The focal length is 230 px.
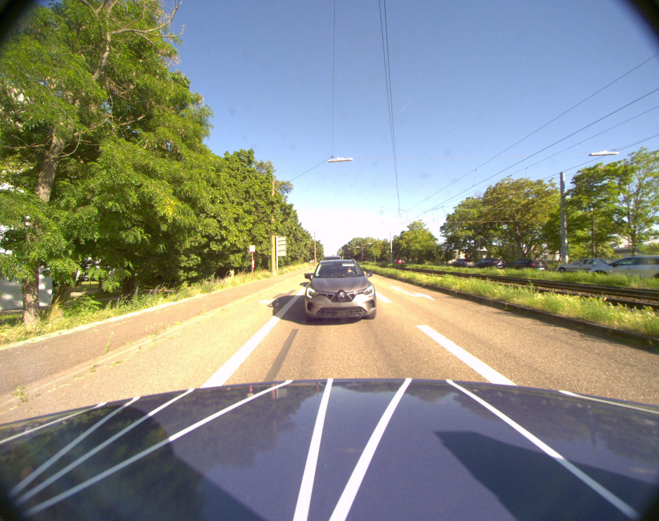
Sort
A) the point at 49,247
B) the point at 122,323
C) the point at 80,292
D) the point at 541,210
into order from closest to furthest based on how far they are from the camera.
the point at 49,247
the point at 122,323
the point at 80,292
the point at 541,210

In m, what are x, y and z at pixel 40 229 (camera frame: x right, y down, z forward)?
(-7.18, -0.83, 5.72)

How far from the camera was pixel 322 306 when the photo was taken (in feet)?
17.5

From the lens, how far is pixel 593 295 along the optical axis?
9.21 m

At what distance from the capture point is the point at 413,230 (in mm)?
68046

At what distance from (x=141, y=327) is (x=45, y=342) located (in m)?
1.66

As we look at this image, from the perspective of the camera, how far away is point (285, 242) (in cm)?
3034

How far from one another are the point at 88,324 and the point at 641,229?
43332 mm

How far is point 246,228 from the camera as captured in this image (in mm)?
14028

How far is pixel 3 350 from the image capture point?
182 inches

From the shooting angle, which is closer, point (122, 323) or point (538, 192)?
point (122, 323)

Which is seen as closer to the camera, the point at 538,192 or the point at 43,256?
the point at 43,256

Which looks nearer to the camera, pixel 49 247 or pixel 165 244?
pixel 49 247

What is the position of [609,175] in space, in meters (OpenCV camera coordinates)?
(27.36, -8.58, 22.74)

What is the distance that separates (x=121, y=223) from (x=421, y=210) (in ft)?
88.5

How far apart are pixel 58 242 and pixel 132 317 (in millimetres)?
2754

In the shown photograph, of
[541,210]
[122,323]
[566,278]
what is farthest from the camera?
[541,210]

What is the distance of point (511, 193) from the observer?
98.9 feet

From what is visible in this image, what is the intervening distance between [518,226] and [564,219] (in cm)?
578

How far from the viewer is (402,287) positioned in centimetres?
1337

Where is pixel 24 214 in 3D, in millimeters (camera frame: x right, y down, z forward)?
(-6919, -1103, 5222)

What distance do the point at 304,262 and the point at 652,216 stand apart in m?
64.0

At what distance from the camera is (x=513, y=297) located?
287 inches
